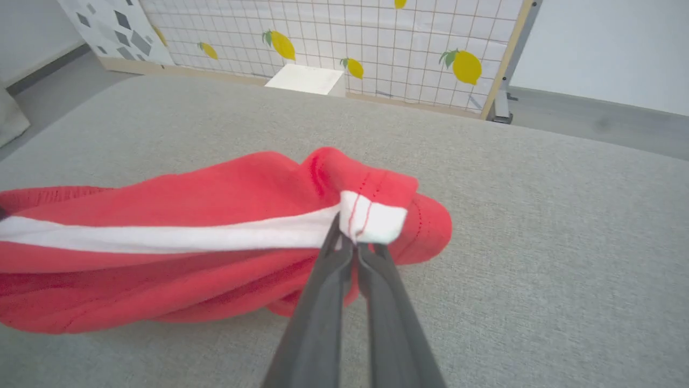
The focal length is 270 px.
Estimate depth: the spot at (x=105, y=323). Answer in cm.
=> 14.0 cm
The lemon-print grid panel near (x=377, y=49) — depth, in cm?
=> 80.0 cm
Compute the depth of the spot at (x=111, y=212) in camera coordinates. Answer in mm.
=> 150 mm
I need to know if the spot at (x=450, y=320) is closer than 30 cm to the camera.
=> Yes
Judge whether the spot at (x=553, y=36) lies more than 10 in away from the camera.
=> Yes
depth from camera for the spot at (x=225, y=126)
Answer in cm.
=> 35.9 cm
